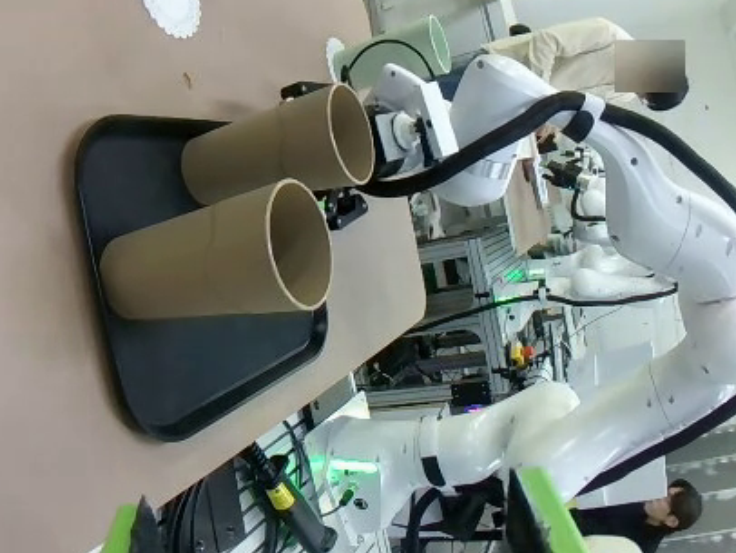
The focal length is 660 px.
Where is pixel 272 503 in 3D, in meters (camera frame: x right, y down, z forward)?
(-0.128, 0.310, 0.857)

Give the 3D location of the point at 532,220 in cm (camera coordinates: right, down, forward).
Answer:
(60.9, -20.6, 237.9)

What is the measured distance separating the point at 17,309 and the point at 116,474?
143 millimetres

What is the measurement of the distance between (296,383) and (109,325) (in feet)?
0.914

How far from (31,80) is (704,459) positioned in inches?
191.66

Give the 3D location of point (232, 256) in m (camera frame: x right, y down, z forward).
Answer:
(-0.084, -0.012, 0.402)

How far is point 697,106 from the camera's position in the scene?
384.3 cm

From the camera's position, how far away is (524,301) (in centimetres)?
242.5

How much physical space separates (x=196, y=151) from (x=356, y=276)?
0.357 meters

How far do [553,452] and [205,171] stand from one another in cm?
57.8

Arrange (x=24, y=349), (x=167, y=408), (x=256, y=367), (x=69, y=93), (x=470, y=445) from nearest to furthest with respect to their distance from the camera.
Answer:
(x=24, y=349)
(x=69, y=93)
(x=167, y=408)
(x=256, y=367)
(x=470, y=445)

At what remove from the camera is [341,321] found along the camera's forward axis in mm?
807

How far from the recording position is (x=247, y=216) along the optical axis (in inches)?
15.76

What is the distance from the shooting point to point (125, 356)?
0.463 m

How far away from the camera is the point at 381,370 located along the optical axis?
9.842ft

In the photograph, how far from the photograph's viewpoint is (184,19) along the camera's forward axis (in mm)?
567

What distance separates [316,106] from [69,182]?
20.2 centimetres

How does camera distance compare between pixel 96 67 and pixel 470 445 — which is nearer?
pixel 96 67

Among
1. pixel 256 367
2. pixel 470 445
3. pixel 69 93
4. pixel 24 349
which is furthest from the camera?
pixel 470 445

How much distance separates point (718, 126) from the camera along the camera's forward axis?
3.809m

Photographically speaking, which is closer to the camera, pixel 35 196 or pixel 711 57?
pixel 35 196

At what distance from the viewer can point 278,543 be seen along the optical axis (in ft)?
2.841
